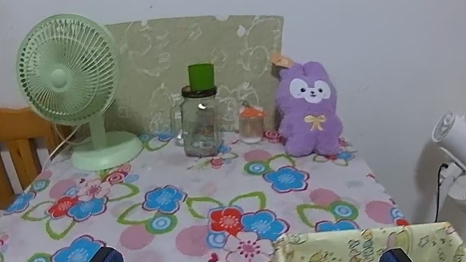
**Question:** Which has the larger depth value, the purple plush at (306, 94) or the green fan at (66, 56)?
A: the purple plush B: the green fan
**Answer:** A: the purple plush

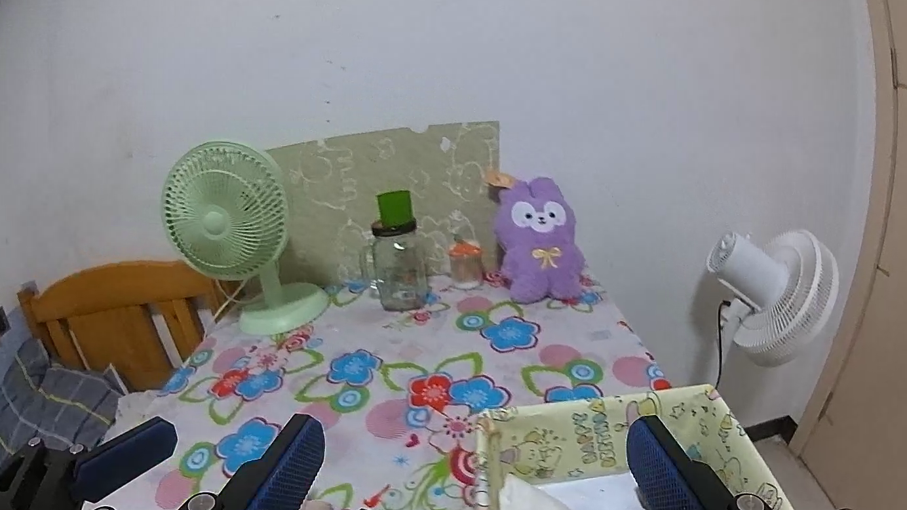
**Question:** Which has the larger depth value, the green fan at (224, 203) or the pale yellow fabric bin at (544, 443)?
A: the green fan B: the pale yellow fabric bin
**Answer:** A: the green fan

